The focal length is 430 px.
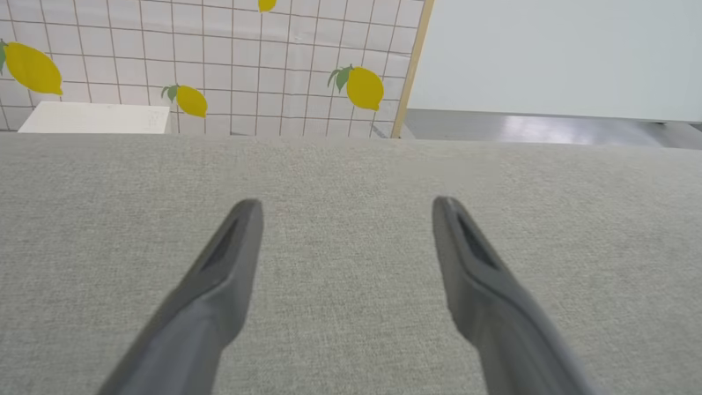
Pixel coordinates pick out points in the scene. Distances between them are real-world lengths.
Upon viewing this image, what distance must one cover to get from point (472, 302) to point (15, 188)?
0.865 feet

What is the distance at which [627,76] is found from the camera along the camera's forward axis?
122.4 centimetres

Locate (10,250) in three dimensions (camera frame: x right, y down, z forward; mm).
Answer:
(-163, 26, 194)

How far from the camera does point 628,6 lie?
108.3cm

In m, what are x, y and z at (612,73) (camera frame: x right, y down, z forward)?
(0.734, -0.349, 1.206)

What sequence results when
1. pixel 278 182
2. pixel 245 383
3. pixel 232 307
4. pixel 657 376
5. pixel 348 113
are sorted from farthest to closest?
pixel 348 113
pixel 278 182
pixel 657 376
pixel 245 383
pixel 232 307

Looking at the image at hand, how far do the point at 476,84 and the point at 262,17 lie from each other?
2.031ft

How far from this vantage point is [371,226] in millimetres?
256

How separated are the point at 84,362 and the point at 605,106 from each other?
1444mm

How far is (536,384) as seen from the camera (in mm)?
64

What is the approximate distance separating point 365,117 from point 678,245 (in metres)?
0.660

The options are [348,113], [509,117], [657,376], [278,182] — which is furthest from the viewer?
[509,117]

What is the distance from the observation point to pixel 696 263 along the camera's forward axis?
285mm

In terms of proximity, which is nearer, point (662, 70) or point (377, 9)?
point (377, 9)

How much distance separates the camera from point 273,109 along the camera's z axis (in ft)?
2.735

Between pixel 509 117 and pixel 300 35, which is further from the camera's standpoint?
pixel 509 117

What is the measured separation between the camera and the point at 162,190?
252mm

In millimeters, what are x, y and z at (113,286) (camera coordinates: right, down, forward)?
(-108, 40, 188)

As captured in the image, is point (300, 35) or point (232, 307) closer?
point (232, 307)

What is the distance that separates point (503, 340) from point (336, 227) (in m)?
0.180

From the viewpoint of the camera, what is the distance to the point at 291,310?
0.195 m

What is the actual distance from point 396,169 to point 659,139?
1454mm

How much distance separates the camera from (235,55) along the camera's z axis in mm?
752
